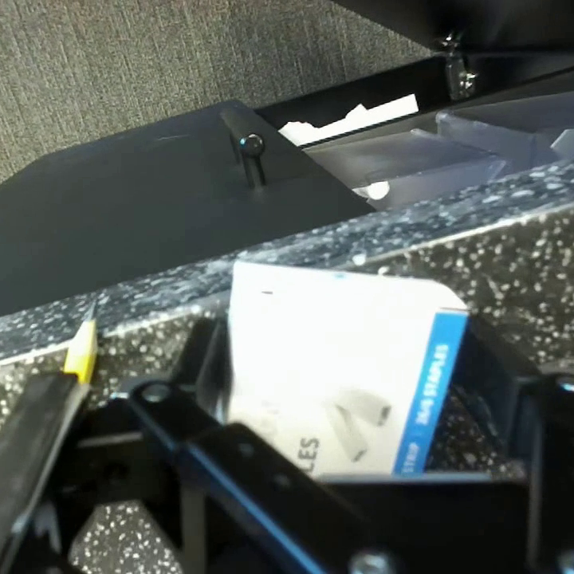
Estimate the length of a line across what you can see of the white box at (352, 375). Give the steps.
Real span ≈ 5.7 cm
Edge pixels: (231, 364), (449, 384)
Span in the image = √((449 − 231)² + (384 − 364)²) = 219 px
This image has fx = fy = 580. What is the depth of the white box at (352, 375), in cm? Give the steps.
Distance = focal length × real span / span in the image = 580 × 5.7 / 219 = 15.1 cm
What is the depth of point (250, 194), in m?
0.319
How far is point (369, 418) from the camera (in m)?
0.156
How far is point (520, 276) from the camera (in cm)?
16.0
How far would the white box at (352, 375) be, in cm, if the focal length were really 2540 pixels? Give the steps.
Distance = focal length × real span / span in the image = 2540 × 5.7 / 219 = 66.1 cm
